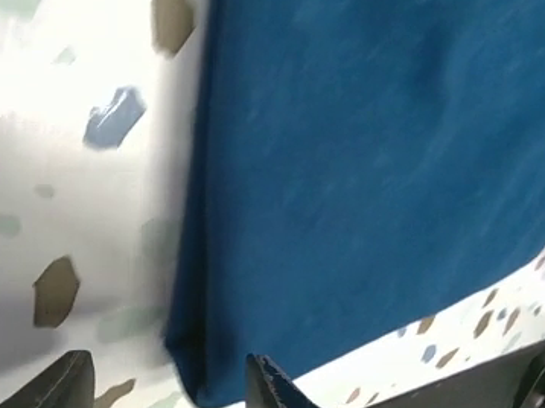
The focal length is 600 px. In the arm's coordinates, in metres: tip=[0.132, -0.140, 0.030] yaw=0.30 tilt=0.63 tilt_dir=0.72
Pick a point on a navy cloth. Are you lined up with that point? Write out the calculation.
Navy cloth: pixel (425, 58)
Going straight down, the gripper lands at: (123, 312)
Offset right in the image ≈ 0.084 m
Offset up in the image ≈ 0.061 m
Image right, in the arm's axes = (cos(yaw), sin(yaw)) = (cos(0.30), sin(0.30)) = (0.955, 0.296)
Image up, in the arm's axes = (-sin(yaw), cos(yaw)) = (-0.296, 0.955)
Move = offset right × image right + offset up × image up = 0.084 × (0.955, 0.296) + 0.061 × (-0.296, 0.955) = (0.062, 0.083) m
New position = tip + move = (0.132, -0.140) + (0.062, 0.083) = (0.194, -0.057) m
Distance to move = √(0.062² + 0.083²) = 0.104 m
Lined up (within 0.02 m)? 0.104 ≥ 0.02, so no
